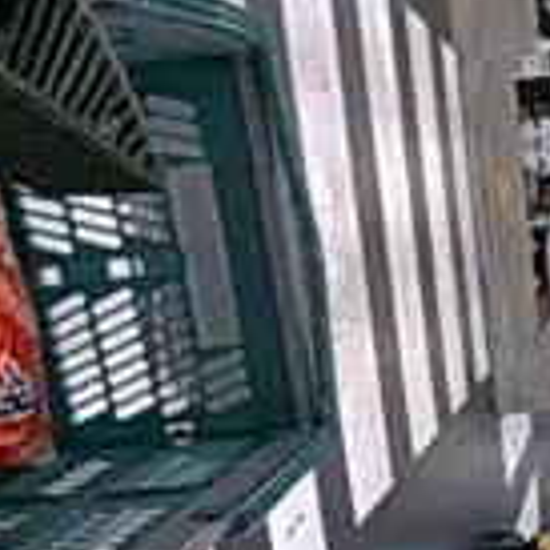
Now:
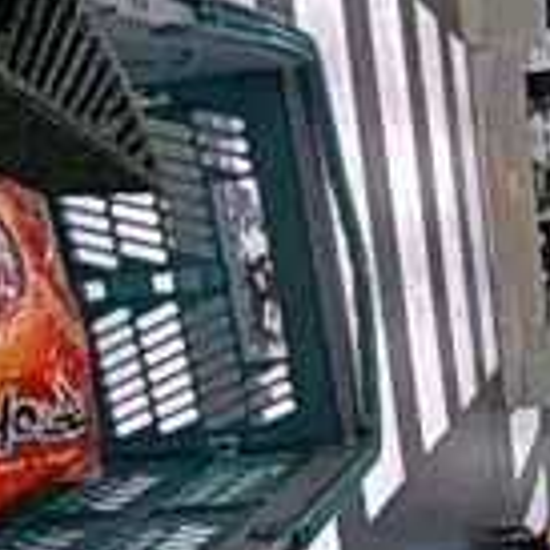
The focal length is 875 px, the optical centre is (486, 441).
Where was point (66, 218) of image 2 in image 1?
[19, 203]
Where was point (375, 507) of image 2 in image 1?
[364, 510]
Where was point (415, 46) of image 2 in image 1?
[406, 51]
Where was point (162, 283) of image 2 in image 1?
[117, 268]
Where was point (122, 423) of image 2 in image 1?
[77, 409]
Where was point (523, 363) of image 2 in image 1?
[514, 366]
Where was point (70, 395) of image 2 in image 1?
[16, 376]
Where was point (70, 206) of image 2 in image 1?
[24, 191]
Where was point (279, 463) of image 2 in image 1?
[233, 448]
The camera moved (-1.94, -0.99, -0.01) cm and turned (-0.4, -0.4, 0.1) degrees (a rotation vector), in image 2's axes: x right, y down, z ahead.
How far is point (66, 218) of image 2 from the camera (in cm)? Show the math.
Same point in image 1: (19, 203)
Lens distortion: small
Corrected for the turn = (19, 203) rotated by (0.4, 0.4, -0.1) degrees = (26, 198)
Shift in x = 26 - 66 = -40 px
Pixels from centre = 26 - 486 = -460 px
Depth = (focal length × move right - pixels from centre × move ahead) / shift = (875 × (-1.94) - (-460) × (-0.01)) / (-40) = (-1697.5 - 4.6) / (-40) = -1702.1 / (-40) = 42.6 cm
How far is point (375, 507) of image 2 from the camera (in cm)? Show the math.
Same point in image 1: (364, 510)
Lens distortion: small
Corrected for the turn = (364, 510) rotated by (0.4, 0.4, -0.1) degrees = (370, 504)
Shift in x = 370 - 375 = -5 px, too small to triangulate
Depth ≈ 335.3 cm
